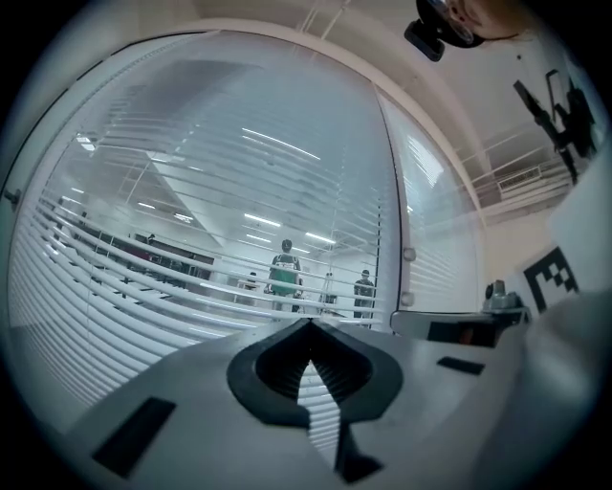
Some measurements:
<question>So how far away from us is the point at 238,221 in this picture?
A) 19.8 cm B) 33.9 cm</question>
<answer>A) 19.8 cm</answer>
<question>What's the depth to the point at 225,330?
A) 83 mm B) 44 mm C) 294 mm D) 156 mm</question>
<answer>D) 156 mm</answer>
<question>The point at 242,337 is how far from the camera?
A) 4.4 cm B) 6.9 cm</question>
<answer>B) 6.9 cm</answer>
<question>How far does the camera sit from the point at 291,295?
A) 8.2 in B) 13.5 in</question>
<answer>A) 8.2 in</answer>
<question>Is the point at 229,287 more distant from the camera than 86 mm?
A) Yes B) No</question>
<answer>A) Yes</answer>
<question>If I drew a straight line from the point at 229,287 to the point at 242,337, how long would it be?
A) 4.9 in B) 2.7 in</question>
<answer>A) 4.9 in</answer>
